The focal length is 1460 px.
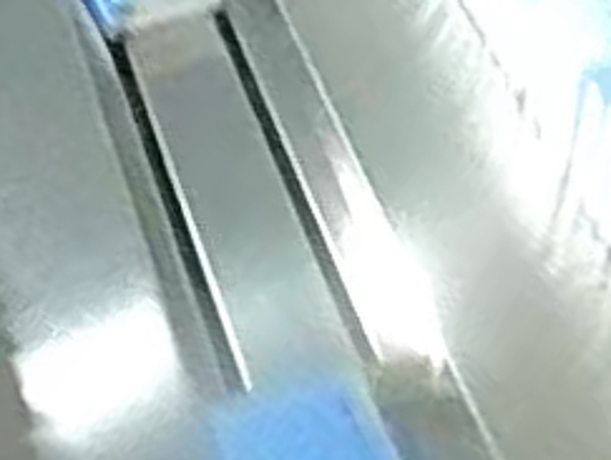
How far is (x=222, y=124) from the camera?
1.06m

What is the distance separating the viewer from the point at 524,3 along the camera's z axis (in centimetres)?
93.9

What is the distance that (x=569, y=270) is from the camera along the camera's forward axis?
36.30 inches

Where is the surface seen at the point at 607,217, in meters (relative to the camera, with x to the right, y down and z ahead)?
(0.179, -0.007, 0.870)

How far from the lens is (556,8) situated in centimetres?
91.5

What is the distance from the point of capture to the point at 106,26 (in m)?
1.04

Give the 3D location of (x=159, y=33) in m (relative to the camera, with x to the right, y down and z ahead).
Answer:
(-0.106, -0.143, 1.062)

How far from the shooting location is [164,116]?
1.08 metres

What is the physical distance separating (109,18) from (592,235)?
381mm

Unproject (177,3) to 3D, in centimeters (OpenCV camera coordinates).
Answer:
(-9.3, -16.4, 105.5)

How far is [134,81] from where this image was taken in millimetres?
1062

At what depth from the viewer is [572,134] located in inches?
35.64

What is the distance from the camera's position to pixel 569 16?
2.976 feet
